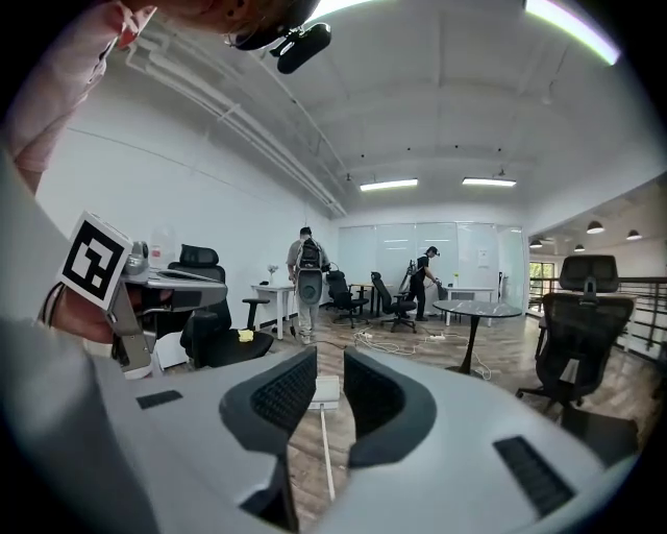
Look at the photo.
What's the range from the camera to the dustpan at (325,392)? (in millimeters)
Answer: 897 millimeters
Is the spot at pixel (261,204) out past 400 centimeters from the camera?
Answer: No
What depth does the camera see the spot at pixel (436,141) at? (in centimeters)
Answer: 232.1 centimeters
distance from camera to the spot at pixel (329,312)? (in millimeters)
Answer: 3715 millimeters
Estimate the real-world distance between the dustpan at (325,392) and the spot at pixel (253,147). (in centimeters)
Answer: 326.2 centimeters
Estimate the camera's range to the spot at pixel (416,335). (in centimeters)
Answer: 221.5 centimeters
